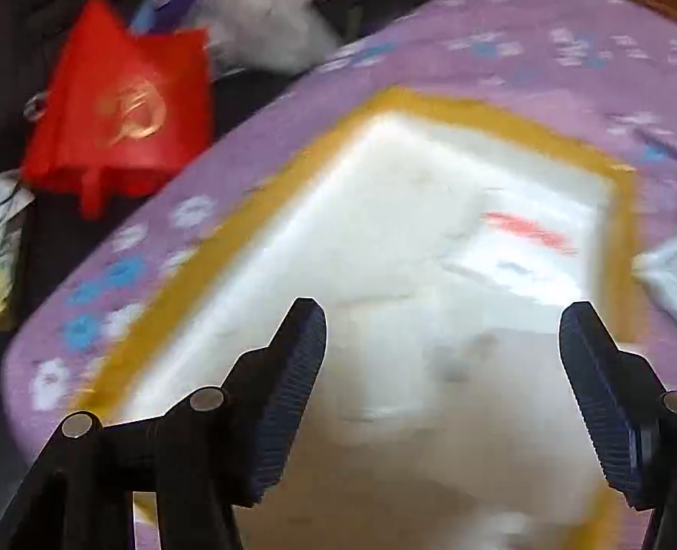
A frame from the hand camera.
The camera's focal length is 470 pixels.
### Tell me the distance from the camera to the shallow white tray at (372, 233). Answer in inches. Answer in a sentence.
The camera sees the shallow white tray at (372, 233) at a depth of 10.2 in.

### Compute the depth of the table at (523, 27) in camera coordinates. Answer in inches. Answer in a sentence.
The z-distance from the camera to the table at (523, 27) is 17.7 in.

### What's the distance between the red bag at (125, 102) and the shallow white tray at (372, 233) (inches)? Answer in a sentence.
Going straight from the red bag at (125, 102) to the shallow white tray at (372, 233) covers 20.7 in.

